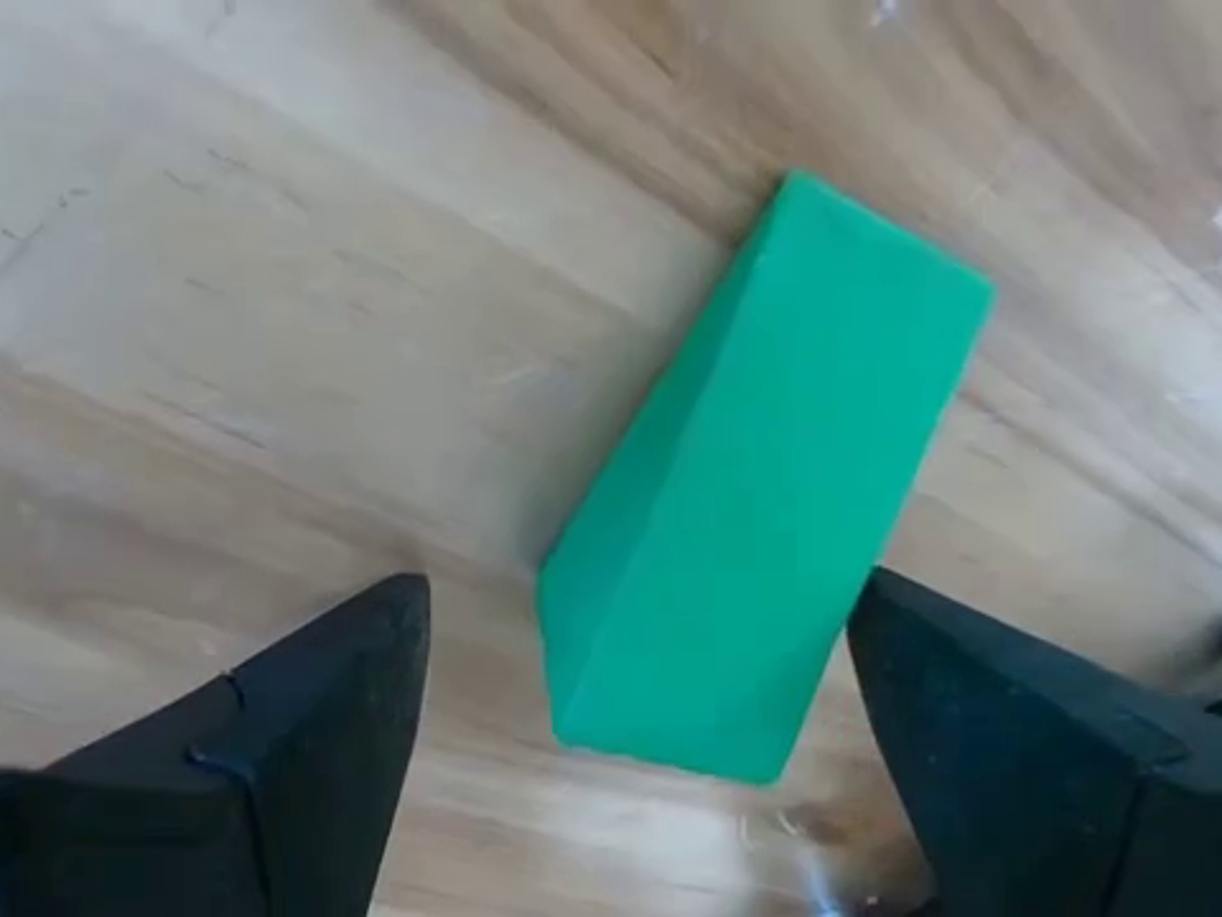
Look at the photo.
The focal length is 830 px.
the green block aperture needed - 3.3 centimetres
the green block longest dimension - 6.6 centimetres
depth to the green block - 9.2 centimetres
